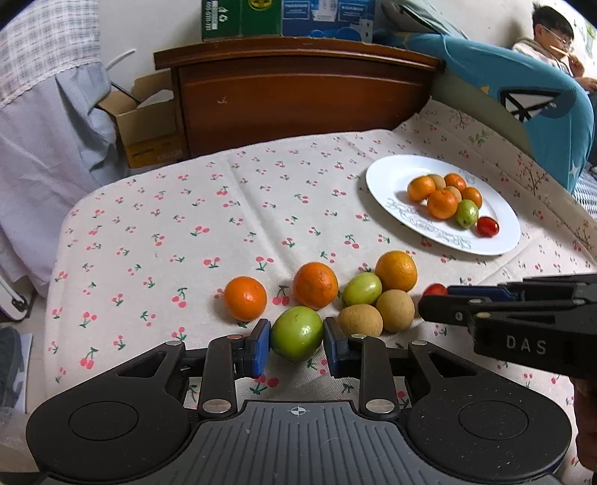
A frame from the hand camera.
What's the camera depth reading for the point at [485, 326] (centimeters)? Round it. 10 cm
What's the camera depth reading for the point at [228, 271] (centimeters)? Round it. 22 cm
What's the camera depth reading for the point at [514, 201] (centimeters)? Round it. 31 cm
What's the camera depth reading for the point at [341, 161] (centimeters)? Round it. 36 cm
